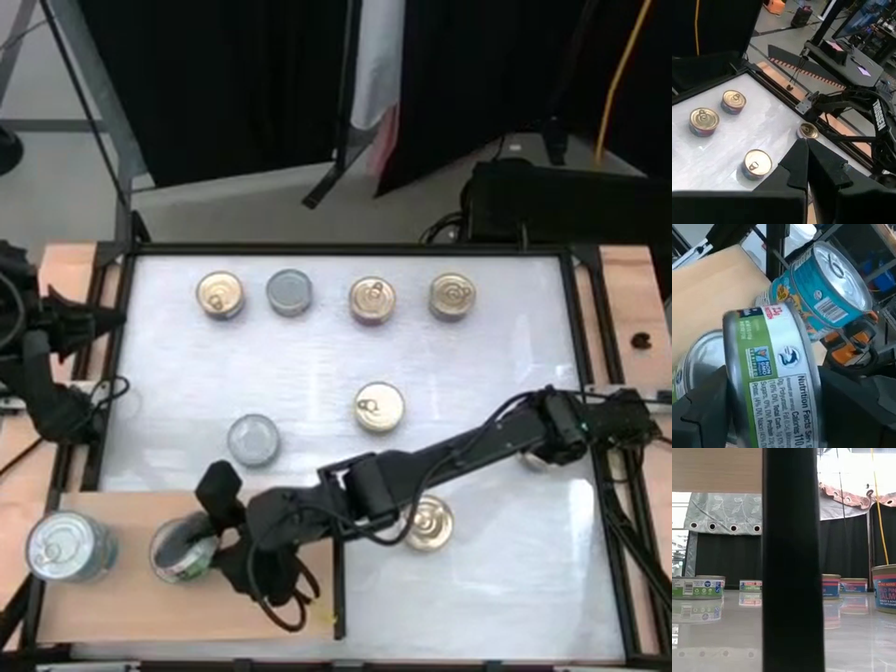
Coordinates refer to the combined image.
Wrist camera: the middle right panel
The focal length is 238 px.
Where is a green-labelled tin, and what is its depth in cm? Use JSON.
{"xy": [775, 374], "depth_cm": 8.6}
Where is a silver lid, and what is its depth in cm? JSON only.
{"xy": [691, 380], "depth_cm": 14.0}
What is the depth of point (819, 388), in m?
0.087
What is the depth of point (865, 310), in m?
0.220
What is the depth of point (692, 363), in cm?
14.5
